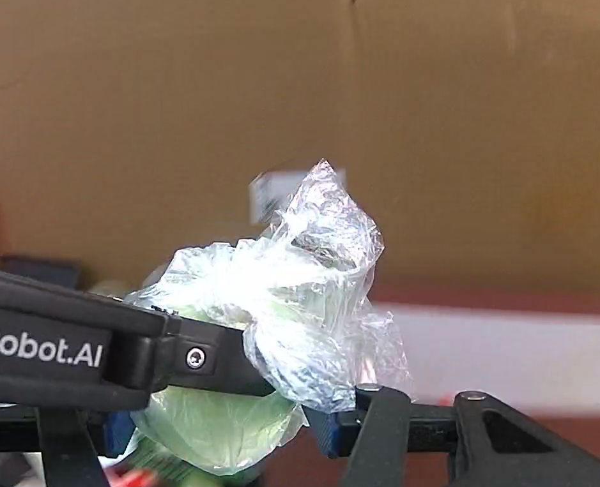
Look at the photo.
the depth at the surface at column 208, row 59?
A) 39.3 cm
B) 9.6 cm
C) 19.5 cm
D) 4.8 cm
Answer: A)
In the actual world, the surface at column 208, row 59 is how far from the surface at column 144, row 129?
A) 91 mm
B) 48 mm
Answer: A)
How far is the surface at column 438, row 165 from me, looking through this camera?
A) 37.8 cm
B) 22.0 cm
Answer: A)
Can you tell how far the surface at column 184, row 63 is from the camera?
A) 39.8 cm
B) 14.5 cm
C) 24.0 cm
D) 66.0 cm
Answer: A)
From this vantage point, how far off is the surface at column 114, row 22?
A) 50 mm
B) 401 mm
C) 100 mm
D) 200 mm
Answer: B)
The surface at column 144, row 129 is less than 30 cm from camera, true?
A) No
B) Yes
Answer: A)
